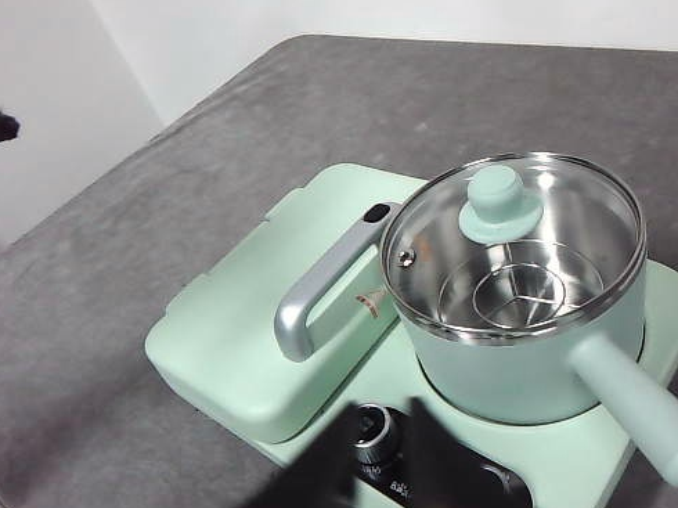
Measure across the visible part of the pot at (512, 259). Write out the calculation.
Real size: about 17.2 cm
Edges: (489, 420), (576, 158)
Size in the image = sqrt((576 - 489)^2 + (420 - 158)^2) = 276 px
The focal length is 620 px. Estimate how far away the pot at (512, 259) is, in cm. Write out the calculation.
Depth = focal length * real size / size in the image = 620 * 17.2 / 276 = 38.6 cm
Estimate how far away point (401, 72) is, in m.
0.885
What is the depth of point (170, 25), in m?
1.359
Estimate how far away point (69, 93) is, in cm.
151.7
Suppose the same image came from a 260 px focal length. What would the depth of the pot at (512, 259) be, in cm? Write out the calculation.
Depth = focal length * real size / size in the image = 260 * 17.2 / 276 = 16.2 cm
